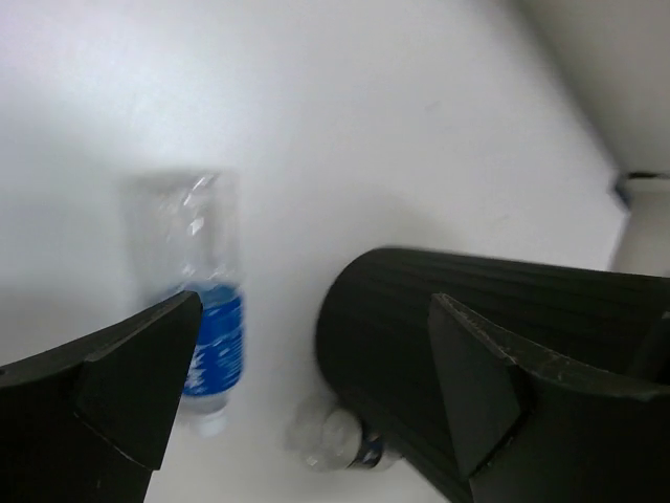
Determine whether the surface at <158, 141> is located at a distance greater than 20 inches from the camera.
No.
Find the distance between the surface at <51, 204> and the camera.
The camera sees the surface at <51, 204> at a depth of 11.0 inches.
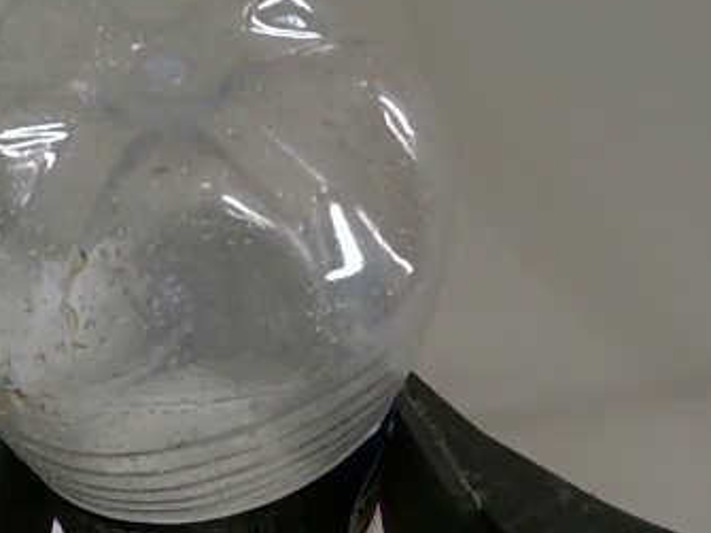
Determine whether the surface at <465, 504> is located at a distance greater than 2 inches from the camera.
Yes.
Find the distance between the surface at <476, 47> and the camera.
The camera sees the surface at <476, 47> at a depth of 17.1 inches.
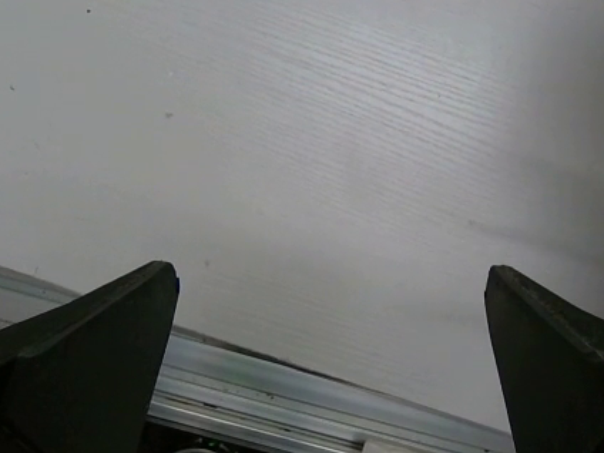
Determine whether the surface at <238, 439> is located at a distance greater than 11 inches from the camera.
Yes.
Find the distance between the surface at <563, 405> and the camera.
The camera sees the surface at <563, 405> at a depth of 3.6 inches.
